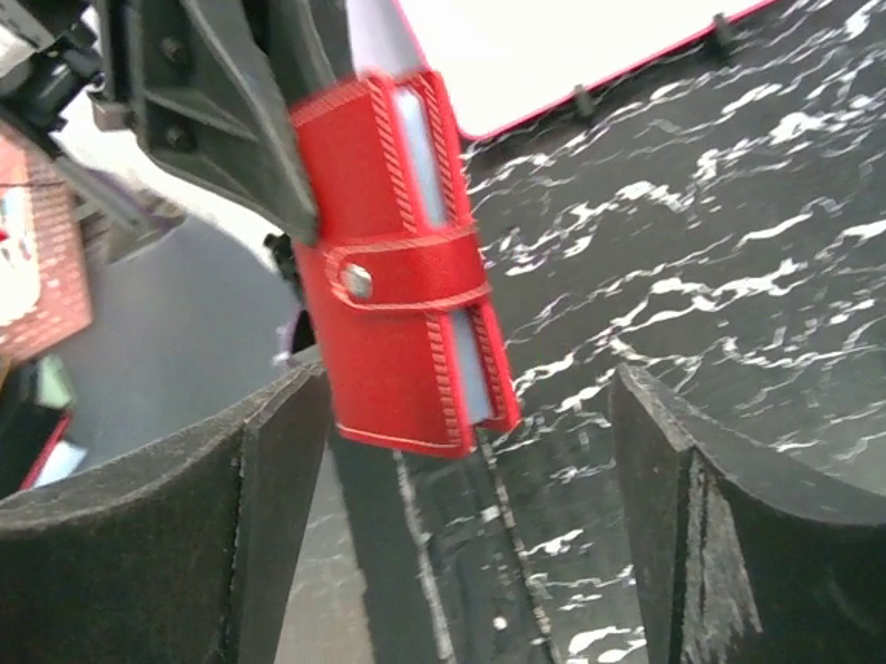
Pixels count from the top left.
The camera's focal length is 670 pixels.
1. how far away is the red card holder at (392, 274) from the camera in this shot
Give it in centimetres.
Close to 17.7 centimetres.
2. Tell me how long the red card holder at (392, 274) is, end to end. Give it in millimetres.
Roughly 102 millimetres.
